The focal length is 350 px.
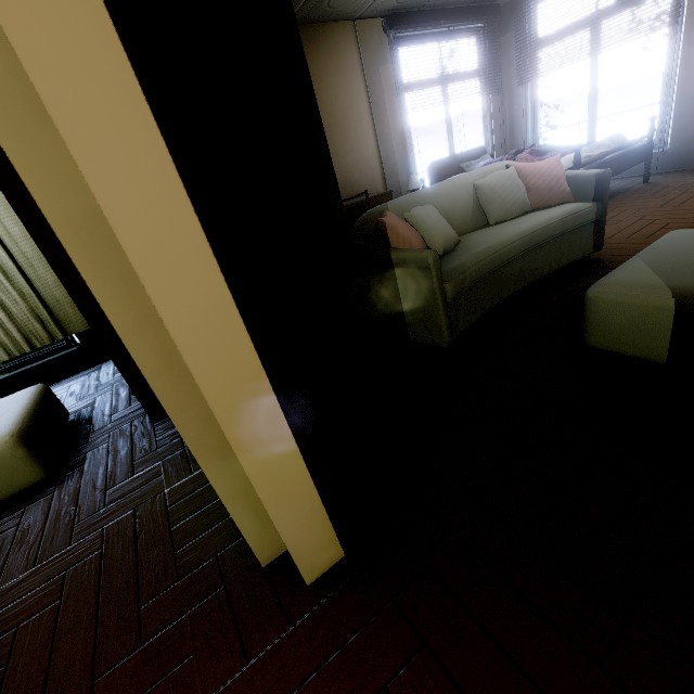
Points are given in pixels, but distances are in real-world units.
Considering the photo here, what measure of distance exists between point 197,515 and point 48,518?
93 centimetres

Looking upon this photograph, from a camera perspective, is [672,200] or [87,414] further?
[672,200]

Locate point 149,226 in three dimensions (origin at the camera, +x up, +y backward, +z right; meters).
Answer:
(0.23, -0.67, -0.38)

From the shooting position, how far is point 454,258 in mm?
2262

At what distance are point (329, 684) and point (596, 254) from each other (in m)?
3.40

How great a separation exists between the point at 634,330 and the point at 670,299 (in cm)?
19

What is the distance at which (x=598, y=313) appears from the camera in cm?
167

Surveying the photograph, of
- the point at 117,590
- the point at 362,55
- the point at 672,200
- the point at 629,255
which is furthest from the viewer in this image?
the point at 362,55

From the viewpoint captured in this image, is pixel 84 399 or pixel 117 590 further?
pixel 84 399

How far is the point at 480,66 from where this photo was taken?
5.70 m

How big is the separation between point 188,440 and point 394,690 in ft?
2.73

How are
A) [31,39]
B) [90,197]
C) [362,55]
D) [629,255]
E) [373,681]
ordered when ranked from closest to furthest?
[31,39] < [90,197] < [373,681] < [629,255] < [362,55]

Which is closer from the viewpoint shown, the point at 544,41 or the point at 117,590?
the point at 117,590

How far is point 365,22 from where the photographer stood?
4520mm

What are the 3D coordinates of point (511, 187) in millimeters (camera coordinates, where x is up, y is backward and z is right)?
(1258, -2729, 1292)

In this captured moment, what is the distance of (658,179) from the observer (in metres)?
4.57

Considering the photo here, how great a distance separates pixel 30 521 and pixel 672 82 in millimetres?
7651

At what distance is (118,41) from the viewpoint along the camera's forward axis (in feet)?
1.90

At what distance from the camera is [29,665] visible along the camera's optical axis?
3.82 feet

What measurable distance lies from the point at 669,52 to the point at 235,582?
7.06 m

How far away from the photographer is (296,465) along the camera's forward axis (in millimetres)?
994

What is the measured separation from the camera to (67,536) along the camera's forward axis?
5.43ft

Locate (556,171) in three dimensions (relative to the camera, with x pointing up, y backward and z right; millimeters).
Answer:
(1392, -2758, 1668)
